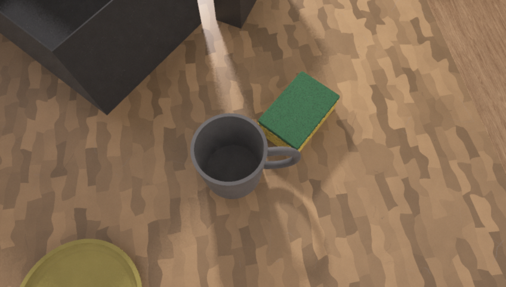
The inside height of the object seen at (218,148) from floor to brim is 0.08 m.
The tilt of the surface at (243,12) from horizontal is 90 deg.
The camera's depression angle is 68 deg.
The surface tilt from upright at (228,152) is 90 deg.
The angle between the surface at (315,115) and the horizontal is 0 deg.
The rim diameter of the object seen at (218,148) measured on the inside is 0.08 m.
